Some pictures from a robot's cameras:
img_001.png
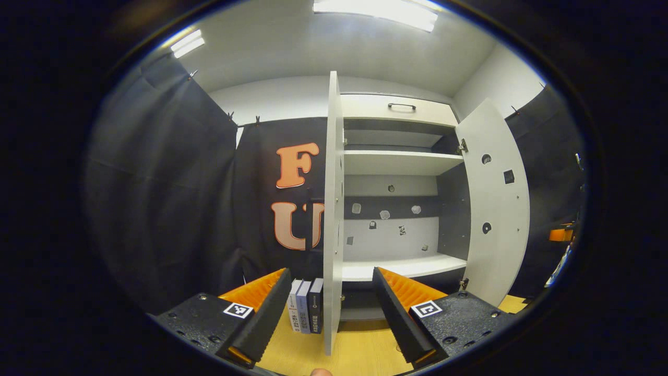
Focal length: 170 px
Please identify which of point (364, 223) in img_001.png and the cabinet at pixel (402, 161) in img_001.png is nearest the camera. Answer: The cabinet at pixel (402, 161) in img_001.png
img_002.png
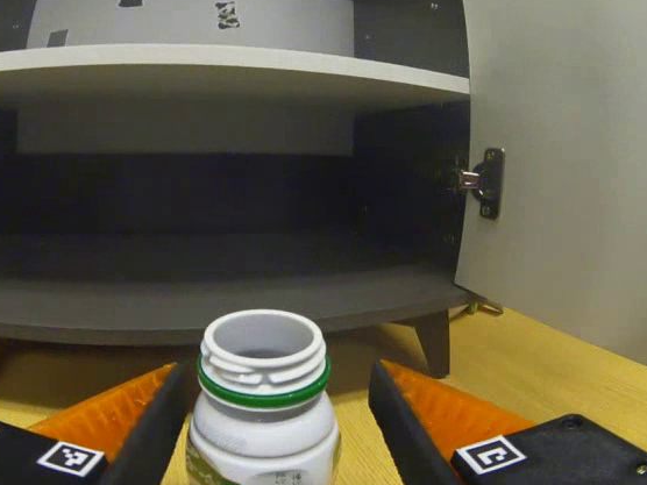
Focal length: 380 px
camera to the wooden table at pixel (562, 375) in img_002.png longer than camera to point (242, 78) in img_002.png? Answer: Yes
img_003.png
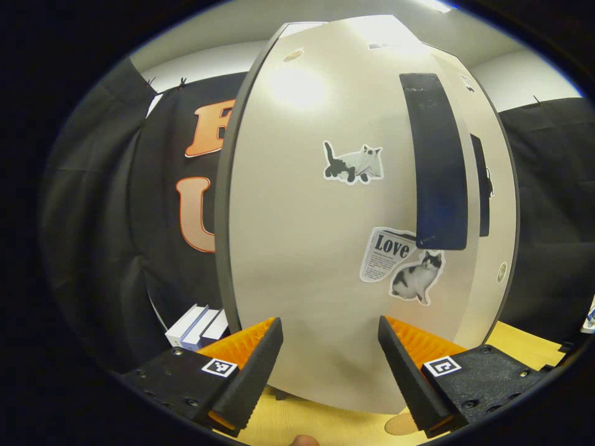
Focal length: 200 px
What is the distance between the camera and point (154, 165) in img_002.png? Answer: 43.8 cm
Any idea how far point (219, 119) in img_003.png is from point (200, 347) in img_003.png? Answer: 81.9 cm
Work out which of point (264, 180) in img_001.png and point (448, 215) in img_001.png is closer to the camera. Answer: Point (448, 215) in img_001.png
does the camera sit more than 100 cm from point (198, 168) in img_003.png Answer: No
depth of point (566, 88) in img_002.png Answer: 19.2 cm
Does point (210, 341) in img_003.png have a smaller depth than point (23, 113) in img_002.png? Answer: Yes
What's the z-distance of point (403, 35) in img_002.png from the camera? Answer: 37.8 cm
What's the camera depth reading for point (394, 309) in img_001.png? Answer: 7.7 cm
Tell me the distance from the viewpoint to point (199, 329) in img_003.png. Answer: 27.7 cm
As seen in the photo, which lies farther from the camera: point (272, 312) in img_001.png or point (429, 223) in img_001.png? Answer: Point (429, 223) in img_001.png
